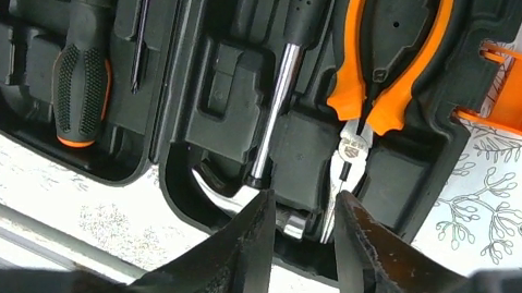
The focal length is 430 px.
Q1. If the orange-handled pliers at <378, 117> and the stubby screwdriver at <82, 68> were packed in a box in reverse order from how the photo shows them, which side would the stubby screwdriver at <82, 68> be on, left or right?
A1. Right.

Q2. In the camera image, is it false that the stubby screwdriver at <82, 68> isn't on the orange-handled pliers at <378, 117>'s right?
A2. No.

